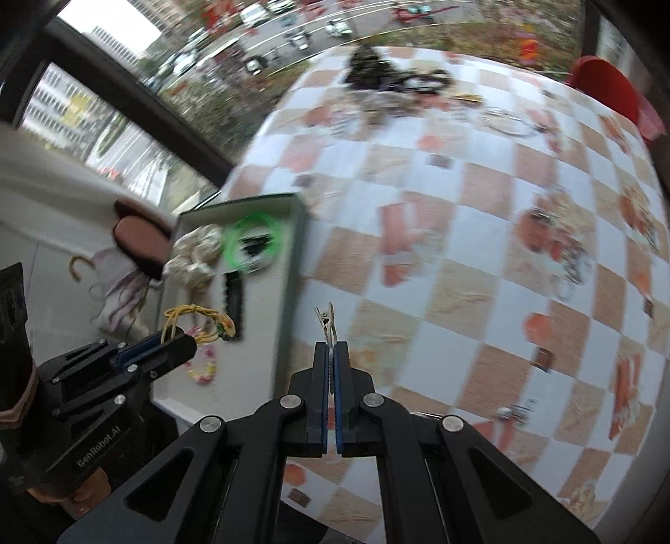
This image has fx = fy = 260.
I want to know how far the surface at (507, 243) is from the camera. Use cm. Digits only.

21.6

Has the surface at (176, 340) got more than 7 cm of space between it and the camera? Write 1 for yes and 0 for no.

1

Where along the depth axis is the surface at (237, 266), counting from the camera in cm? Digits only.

30.0

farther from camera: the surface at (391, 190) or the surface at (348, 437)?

surface at (391, 190)

